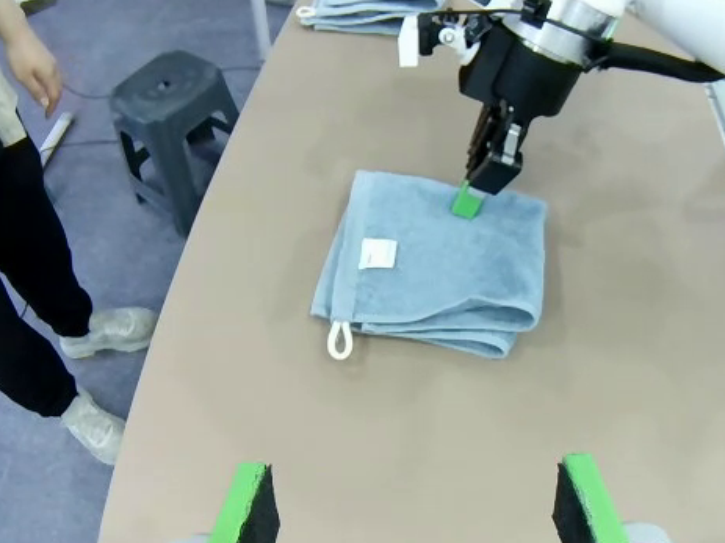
Input: Nearer to camera: point x=75, y=160, or the dark stool seen at x=174, y=94?
Output: dark stool seen at x=174, y=94
